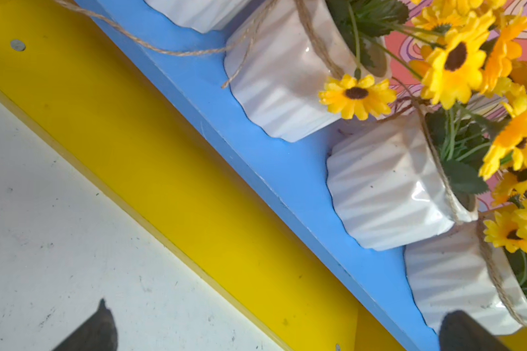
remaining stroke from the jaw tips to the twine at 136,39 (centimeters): 11
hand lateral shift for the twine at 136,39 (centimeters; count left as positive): +7
